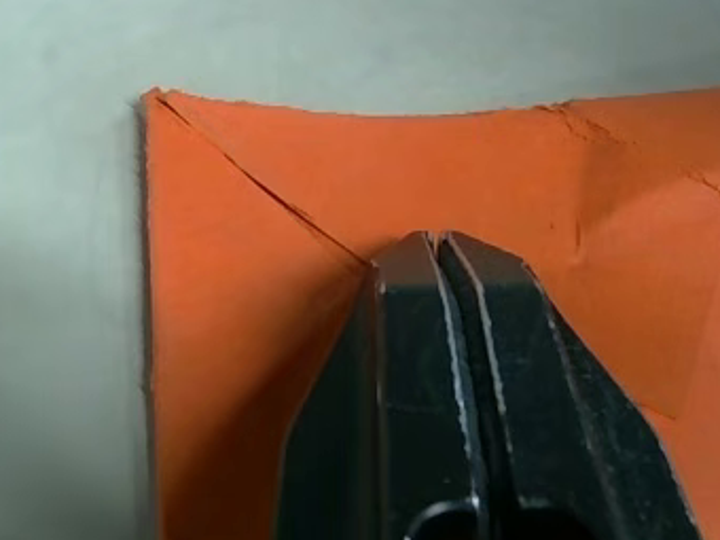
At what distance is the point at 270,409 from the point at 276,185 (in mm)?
29

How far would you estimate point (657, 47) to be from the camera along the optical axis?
0.138m

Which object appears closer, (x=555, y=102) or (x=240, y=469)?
(x=240, y=469)

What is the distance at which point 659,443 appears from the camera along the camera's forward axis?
0.217 feet

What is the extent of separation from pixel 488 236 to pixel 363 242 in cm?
1.7

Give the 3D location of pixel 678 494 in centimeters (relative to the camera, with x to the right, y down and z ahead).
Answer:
(2.4, 1.7, 6.2)

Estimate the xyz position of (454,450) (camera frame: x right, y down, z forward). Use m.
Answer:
(0.007, 0.013, 0.063)

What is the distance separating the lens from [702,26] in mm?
146

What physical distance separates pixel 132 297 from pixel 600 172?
0.216 feet

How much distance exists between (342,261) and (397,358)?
33mm

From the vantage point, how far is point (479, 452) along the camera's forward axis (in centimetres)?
6.4

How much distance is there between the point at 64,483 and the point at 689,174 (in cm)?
9.2

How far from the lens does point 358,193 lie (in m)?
0.106

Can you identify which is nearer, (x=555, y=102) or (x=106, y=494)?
(x=106, y=494)

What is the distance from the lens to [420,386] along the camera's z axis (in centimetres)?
6.7

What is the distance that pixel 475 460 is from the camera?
0.063 m

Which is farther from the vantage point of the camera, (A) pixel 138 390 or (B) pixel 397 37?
(B) pixel 397 37

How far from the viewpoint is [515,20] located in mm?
132

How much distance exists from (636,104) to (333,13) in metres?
0.048

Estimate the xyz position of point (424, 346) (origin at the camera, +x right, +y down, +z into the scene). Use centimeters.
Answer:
(0.5, 0.6, 7.0)

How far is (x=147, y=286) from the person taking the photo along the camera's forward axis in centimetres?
9.4
